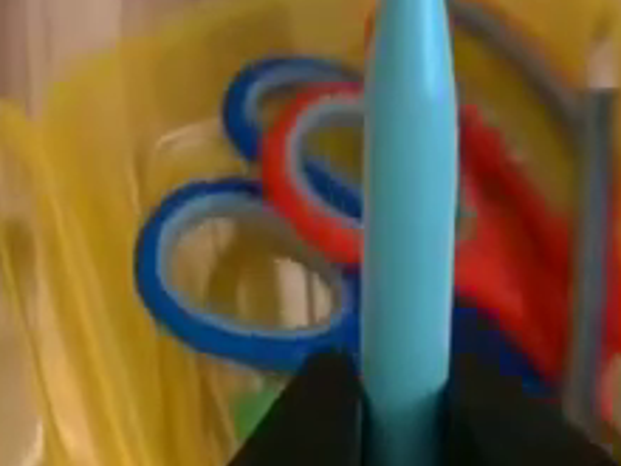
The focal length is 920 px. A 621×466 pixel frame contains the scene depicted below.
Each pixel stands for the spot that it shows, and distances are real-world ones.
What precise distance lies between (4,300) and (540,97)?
0.14 meters

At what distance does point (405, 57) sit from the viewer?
3.46 inches

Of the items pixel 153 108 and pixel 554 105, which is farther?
pixel 153 108

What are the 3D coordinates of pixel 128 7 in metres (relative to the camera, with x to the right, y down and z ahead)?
(-0.049, -0.061, 0.247)

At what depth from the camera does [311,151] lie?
0.20 meters

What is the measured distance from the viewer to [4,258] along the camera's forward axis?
23.2 centimetres

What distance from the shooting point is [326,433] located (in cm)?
8.0

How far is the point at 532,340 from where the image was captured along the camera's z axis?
0.19 meters

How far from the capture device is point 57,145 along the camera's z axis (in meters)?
0.24

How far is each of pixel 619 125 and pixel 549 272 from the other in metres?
0.04

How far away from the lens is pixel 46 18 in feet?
0.82

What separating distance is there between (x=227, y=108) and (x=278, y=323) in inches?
2.02

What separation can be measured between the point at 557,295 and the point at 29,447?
0.420 ft

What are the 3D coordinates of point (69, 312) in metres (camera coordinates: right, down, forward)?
(-0.059, 0.020, 0.226)

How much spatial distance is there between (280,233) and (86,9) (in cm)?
9.4

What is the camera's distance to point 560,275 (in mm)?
196

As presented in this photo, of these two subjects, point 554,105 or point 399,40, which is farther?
point 554,105

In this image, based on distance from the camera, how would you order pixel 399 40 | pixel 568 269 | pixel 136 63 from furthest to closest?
1. pixel 136 63
2. pixel 568 269
3. pixel 399 40

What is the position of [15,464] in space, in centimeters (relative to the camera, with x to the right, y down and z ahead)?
(-7.0, 5.5, 21.8)

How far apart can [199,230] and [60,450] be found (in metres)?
0.06

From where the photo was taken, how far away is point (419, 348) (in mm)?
90

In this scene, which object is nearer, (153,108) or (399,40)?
(399,40)

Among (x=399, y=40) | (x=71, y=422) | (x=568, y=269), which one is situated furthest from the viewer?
(x=71, y=422)
